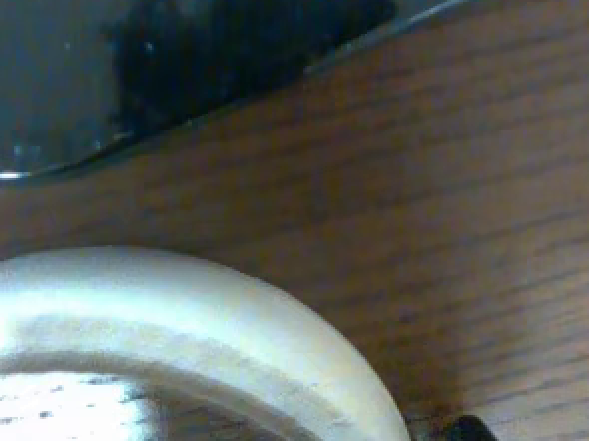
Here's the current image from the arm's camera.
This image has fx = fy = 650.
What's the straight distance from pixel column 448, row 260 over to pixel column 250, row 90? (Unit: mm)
Roughly 38 millimeters.
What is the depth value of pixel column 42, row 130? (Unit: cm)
It's 7.4 centimeters away.
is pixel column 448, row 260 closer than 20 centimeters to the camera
yes
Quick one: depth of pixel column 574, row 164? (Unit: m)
I'd estimate 0.089 meters.
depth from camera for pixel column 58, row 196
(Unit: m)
It's roughly 0.091 meters from the lens.
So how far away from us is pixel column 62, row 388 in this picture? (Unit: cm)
It's about 9.6 centimeters away.
